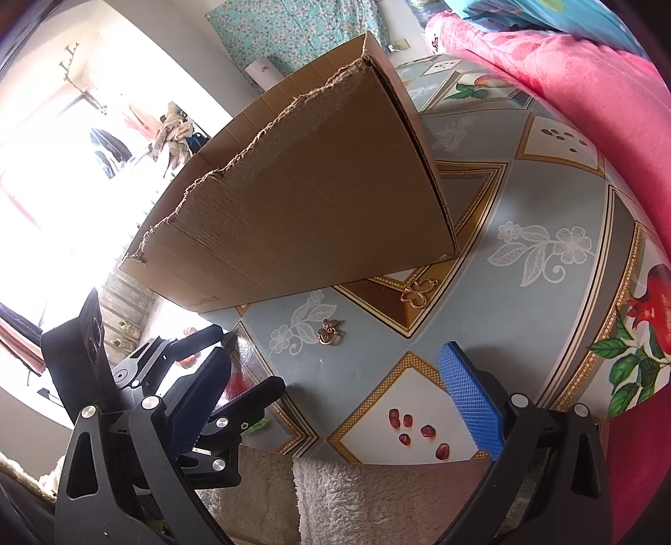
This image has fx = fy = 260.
how far is the spot at pixel (309, 452) from the box at (302, 201) in real life
(in cm) No need to be exact. Spell it out.
fourteen centimetres
Which has the larger distance to the camera, the spot at pixel (200, 324) or the fluffy white rug at (357, 499)?
the spot at pixel (200, 324)
Depth estimate for the spot at pixel (244, 72), please. (in cm) No need to be exact. Spell it out.
one hundred sixty centimetres
camera to the table at (524, 201) distance pls
(in cm) No need to be exact. Spell it out.
eleven centimetres
